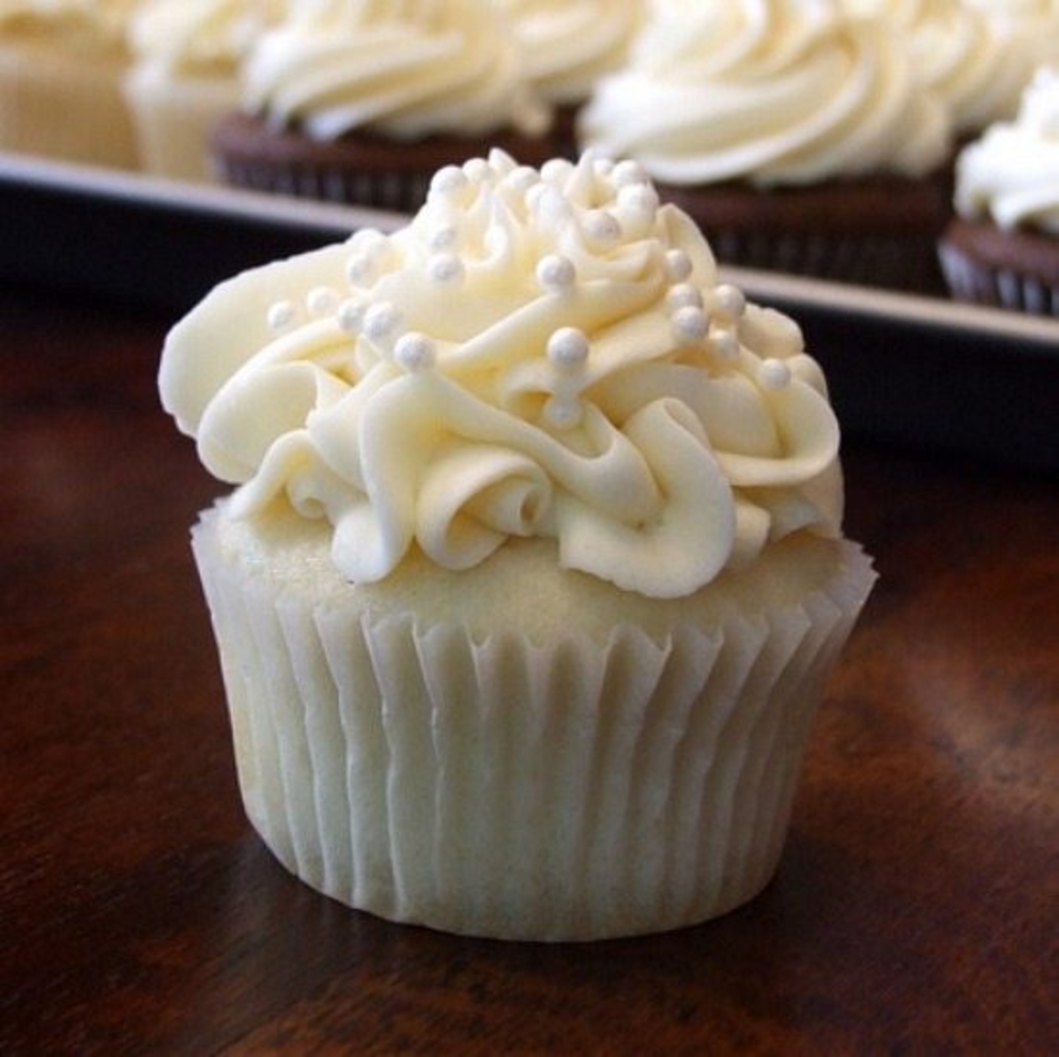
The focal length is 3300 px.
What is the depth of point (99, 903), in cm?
33.8
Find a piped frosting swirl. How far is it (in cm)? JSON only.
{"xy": [515, 384], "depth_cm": 32.0}
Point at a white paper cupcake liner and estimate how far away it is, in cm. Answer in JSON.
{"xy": [522, 757], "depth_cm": 32.5}
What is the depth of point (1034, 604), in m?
0.436
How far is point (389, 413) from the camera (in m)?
0.318
